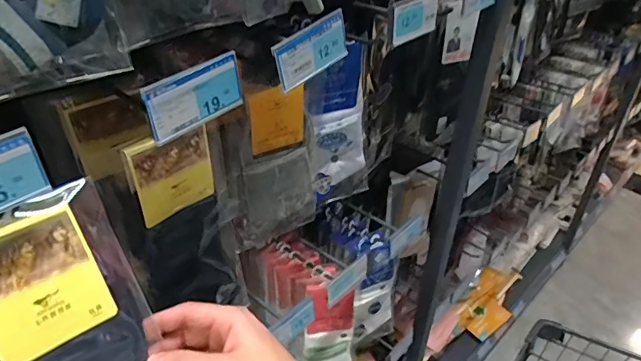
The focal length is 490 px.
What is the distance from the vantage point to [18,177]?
0.288 meters

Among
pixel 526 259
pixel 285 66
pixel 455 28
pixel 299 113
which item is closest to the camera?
pixel 285 66

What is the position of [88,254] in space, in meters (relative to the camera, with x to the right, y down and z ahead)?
(-0.165, 0.053, 0.349)

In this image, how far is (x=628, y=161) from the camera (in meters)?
2.326

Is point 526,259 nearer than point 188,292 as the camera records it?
No

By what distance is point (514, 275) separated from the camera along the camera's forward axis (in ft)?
6.081

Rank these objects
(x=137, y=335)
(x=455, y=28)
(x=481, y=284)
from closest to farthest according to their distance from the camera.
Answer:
1. (x=137, y=335)
2. (x=455, y=28)
3. (x=481, y=284)

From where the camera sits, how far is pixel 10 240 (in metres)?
0.325

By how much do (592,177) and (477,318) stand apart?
85.1 centimetres

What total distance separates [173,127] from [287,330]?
1.129 feet

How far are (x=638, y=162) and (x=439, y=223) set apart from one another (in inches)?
77.36

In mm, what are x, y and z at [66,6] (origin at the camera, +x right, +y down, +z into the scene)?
(-154, -105, 297)

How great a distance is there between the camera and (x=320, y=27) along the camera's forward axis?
418 mm

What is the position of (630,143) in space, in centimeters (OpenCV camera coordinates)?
(141.7, -16.9, 224.2)

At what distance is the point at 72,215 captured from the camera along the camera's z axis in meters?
0.347

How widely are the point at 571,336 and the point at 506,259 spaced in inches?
35.47

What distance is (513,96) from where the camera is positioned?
3.822ft

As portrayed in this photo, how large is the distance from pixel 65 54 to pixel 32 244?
0.129m

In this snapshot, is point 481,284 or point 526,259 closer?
point 481,284

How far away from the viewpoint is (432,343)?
151.6cm

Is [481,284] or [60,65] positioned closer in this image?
[60,65]

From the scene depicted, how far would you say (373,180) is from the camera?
3.742ft

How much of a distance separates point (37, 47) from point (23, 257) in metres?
0.138
